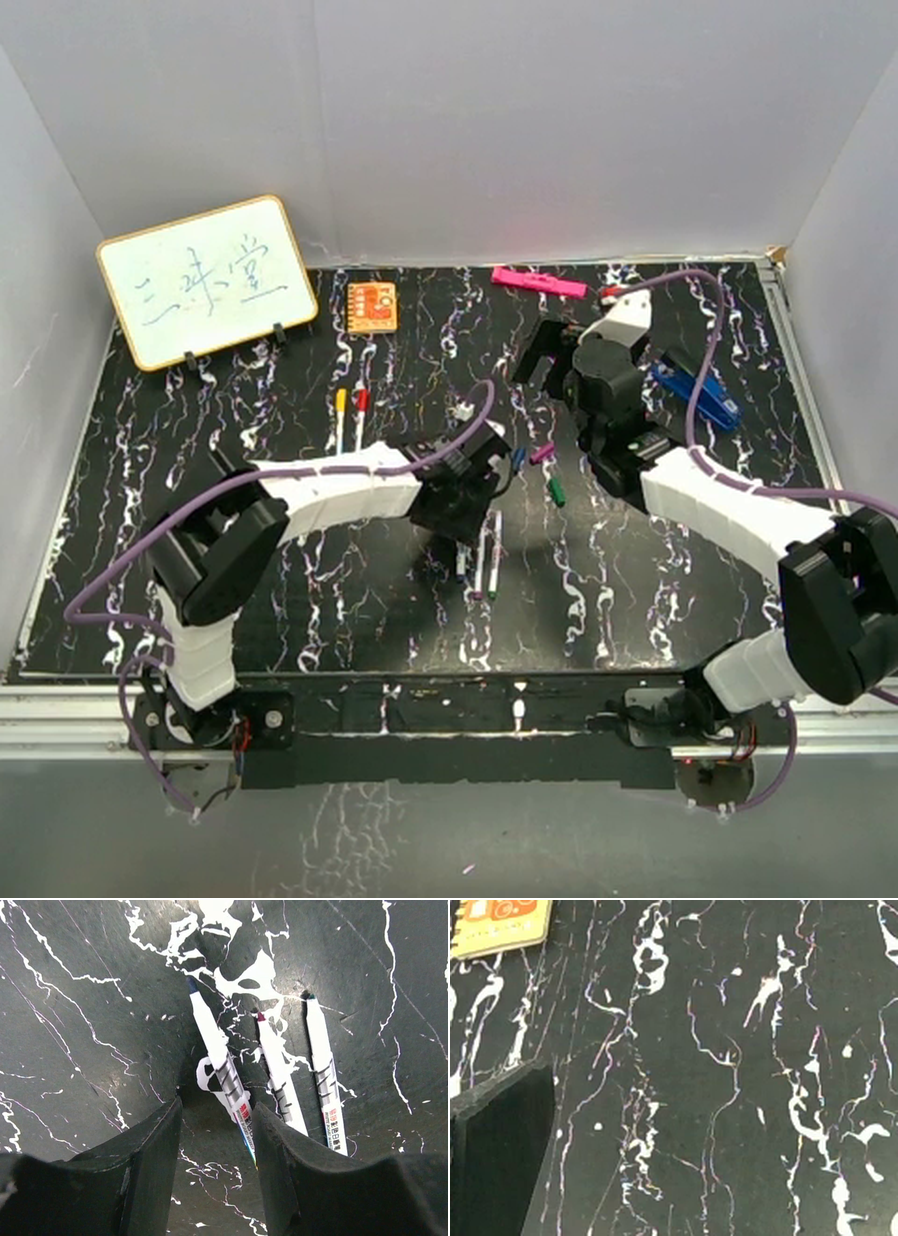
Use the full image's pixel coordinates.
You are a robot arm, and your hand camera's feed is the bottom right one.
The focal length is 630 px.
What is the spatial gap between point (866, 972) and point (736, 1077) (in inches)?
3.81

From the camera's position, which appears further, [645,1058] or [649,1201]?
[645,1058]

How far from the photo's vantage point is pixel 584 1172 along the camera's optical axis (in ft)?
1.269

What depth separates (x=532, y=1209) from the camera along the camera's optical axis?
393 mm

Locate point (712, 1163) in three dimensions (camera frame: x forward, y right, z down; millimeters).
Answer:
(354, 22, 51)

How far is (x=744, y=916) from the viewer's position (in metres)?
0.404

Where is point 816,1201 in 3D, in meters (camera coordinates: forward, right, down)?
(0.322, 0.073, 0.067)

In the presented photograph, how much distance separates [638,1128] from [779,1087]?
0.288ft

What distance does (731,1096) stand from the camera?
0.363 meters

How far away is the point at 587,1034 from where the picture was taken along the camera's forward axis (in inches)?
16.66

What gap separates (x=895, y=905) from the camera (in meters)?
0.360

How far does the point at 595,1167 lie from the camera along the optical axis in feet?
1.263

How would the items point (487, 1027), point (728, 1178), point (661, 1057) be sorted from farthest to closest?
1. point (487, 1027)
2. point (661, 1057)
3. point (728, 1178)

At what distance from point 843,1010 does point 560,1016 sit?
0.633 feet

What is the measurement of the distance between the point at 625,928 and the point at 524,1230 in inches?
8.03

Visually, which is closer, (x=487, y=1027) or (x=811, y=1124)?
(x=811, y=1124)

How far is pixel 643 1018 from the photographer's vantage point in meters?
0.408

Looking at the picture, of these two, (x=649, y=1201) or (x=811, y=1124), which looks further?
(x=649, y=1201)

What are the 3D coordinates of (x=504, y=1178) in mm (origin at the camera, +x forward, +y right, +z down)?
(123, -31, 20)

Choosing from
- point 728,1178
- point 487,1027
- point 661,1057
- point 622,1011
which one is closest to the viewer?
point 728,1178

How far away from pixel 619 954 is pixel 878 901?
17.7 cm

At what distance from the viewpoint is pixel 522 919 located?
47.4 centimetres

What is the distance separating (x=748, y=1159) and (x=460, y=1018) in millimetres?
247
